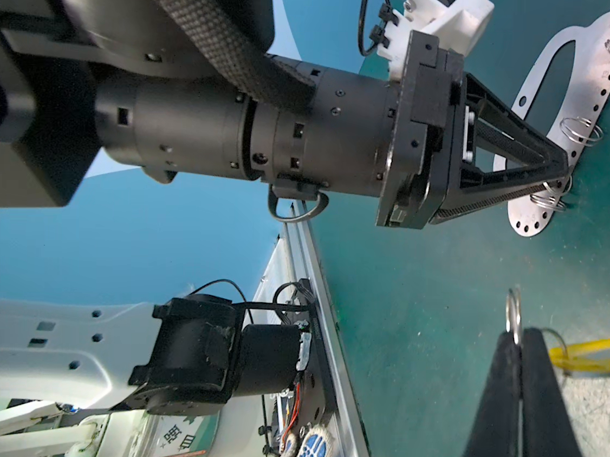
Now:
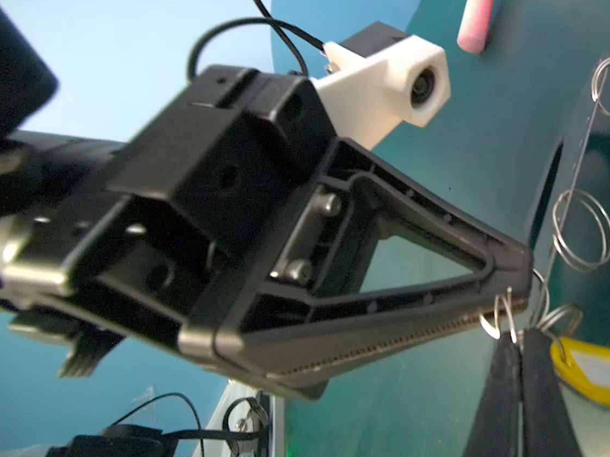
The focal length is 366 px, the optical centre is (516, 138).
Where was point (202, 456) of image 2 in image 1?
[261, 322]
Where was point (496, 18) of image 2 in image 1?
out of view
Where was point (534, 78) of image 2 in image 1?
out of view
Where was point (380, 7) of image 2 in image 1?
out of view
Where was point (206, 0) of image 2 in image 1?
out of view
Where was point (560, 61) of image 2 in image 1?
out of view
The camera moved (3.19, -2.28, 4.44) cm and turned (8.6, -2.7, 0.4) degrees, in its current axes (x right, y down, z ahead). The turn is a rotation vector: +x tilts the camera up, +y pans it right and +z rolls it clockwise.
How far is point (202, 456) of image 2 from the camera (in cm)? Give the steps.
Match in image 1: (261, 322)
Lens distortion: small, but non-square pixels can throw off triangulation
Estimated depth ≈ 35.7 cm
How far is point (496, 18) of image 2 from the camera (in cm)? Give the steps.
Match in image 1: out of view, so can't triangulate
Estimated depth ≈ 35.1 cm
